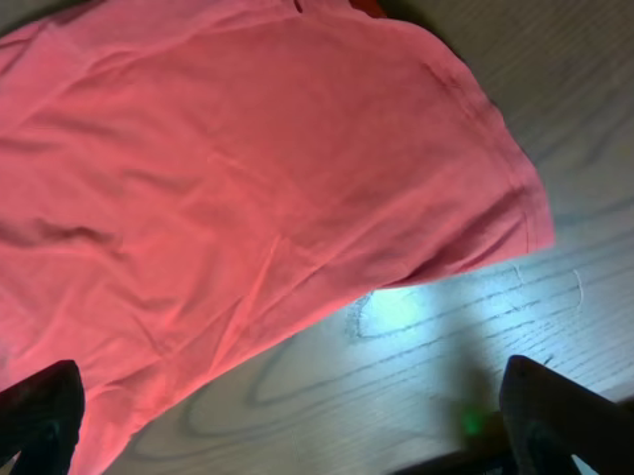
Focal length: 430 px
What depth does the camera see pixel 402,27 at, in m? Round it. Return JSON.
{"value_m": 0.28}
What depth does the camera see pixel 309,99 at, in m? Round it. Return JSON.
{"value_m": 0.31}
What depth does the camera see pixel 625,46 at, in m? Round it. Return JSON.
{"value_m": 0.27}
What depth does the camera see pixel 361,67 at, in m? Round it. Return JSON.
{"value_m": 0.30}
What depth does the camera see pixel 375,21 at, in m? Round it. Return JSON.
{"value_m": 0.29}
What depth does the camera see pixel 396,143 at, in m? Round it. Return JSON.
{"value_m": 0.32}
